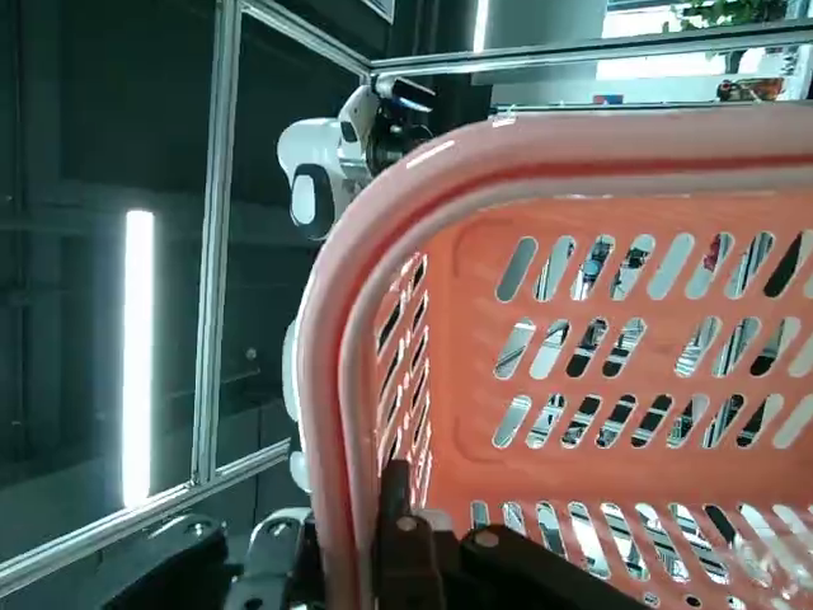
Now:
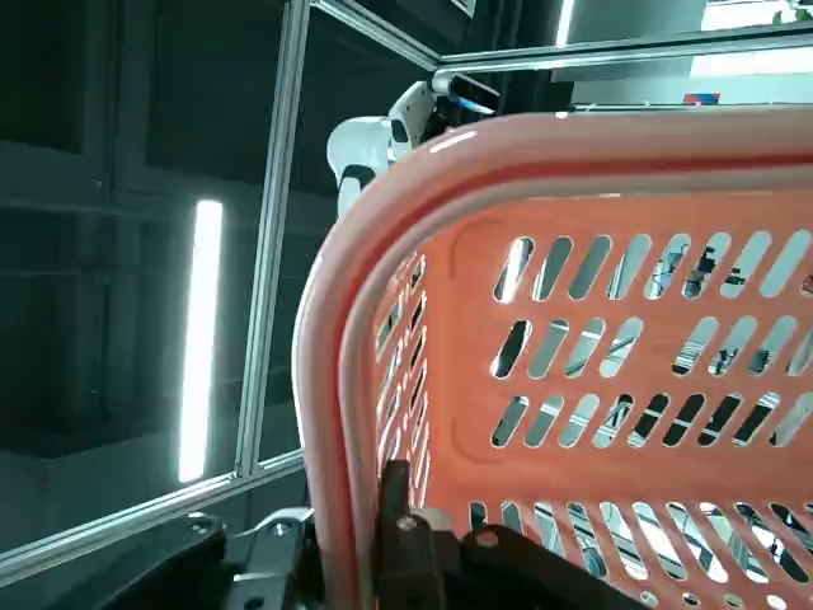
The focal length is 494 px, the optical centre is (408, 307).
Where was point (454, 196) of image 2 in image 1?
moved
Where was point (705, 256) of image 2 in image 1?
hidden
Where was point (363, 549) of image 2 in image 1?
on the gripper
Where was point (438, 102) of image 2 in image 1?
[383, 103]
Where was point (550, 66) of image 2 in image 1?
[474, 70]
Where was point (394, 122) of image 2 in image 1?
[343, 124]
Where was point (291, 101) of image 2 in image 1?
[228, 106]
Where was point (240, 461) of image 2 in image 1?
[197, 469]
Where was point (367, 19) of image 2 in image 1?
[297, 25]
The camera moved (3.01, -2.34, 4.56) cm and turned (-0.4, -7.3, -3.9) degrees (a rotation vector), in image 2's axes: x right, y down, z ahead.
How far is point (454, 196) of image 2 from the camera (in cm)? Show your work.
Match in image 1: it moved, so can't triangulate
Estimated depth: about 9.1 cm
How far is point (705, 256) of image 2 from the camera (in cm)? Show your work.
Match in image 1: hidden, so can't triangulate
Estimated depth: about 24.0 cm
